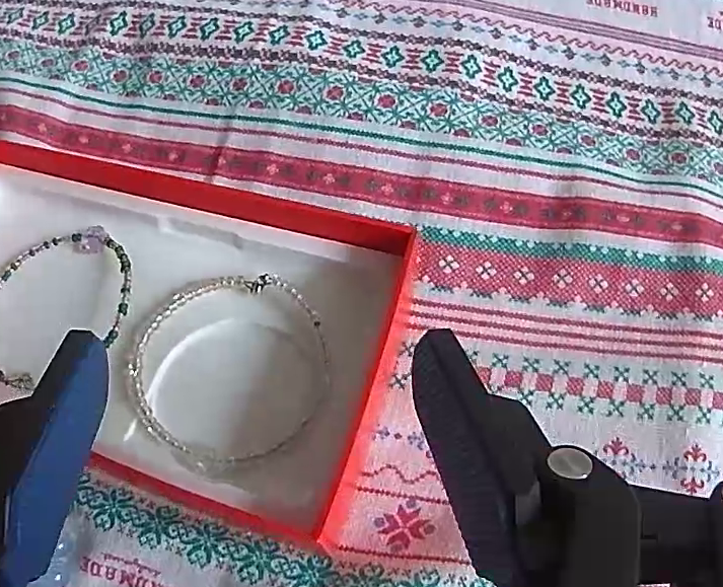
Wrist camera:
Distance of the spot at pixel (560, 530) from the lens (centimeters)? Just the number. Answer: 7.6
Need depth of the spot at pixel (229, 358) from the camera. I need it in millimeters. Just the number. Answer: 190
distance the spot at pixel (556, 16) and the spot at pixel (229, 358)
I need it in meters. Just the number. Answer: 0.235
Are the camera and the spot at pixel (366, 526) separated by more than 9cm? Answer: yes
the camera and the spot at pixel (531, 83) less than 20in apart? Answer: yes
